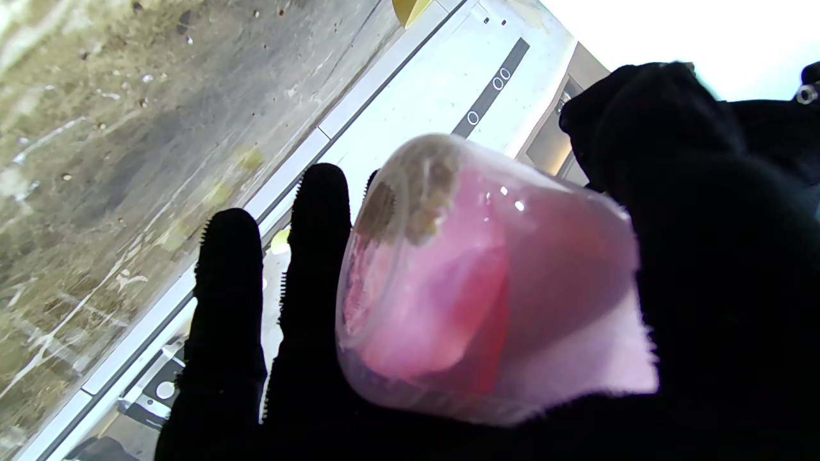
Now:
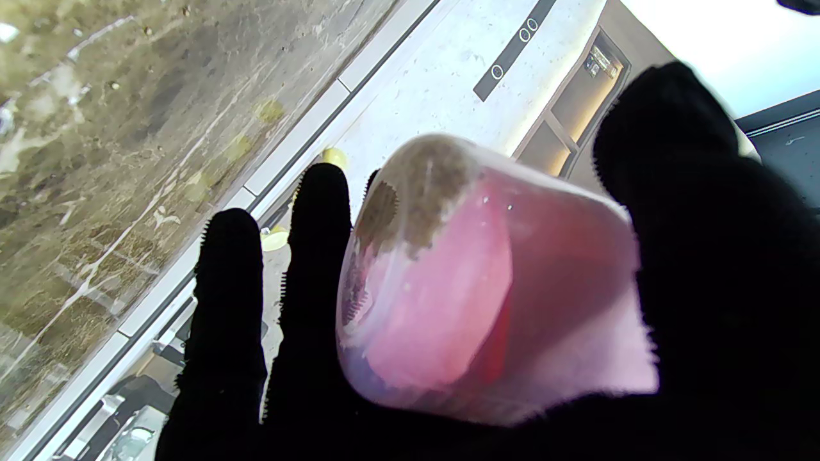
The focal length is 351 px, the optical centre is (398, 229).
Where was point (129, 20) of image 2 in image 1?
[81, 121]
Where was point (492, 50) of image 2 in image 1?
[468, 98]
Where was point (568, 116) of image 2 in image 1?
[543, 158]
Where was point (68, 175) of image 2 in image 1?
[16, 261]
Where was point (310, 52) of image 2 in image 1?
[283, 112]
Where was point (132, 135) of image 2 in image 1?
[89, 214]
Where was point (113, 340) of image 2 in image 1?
[74, 400]
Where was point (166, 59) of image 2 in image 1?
[124, 145]
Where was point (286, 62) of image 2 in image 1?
[257, 125]
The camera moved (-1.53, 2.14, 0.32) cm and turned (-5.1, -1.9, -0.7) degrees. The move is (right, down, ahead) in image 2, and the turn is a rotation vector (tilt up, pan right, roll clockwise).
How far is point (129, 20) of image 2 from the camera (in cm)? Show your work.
Match in image 1: (81, 121)
Lens distortion: small
With the camera's turn undone = (81, 121) rotated by (5.1, 1.9, 0.7) degrees = (93, 86)
Disparity in y = 86 − 20 = 66 px
Pixels from centre = 86 − 229 = -143 px
Depth = (focal length × move down − pixels from centre × move ahead) ÷ disparity = (351 × 2.14 − (-143) × 0.32) ÷ 66 = (751.14 − (-45.76)) ÷ 66 = 796.9 ÷ 66 = 12.1 cm
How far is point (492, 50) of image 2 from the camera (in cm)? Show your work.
Match in image 1: (468, 98)
Lens distortion: small
With the camera's turn undone = (468, 98) rotated by (5.1, 1.9, 0.7) degrees = (485, 61)
Disparity in y = 61 − 50 = 11 px
Pixels from centre = 61 − 229 = -168 px
Depth = (focal length × move down − pixels from centre × move ahead) ÷ disparity = (351 × 2.14 − (-168) × 0.32) ÷ 11 = (751.14 − (-53.76)) ÷ 11 = 804.9 ÷ 11 = 73.2 cm
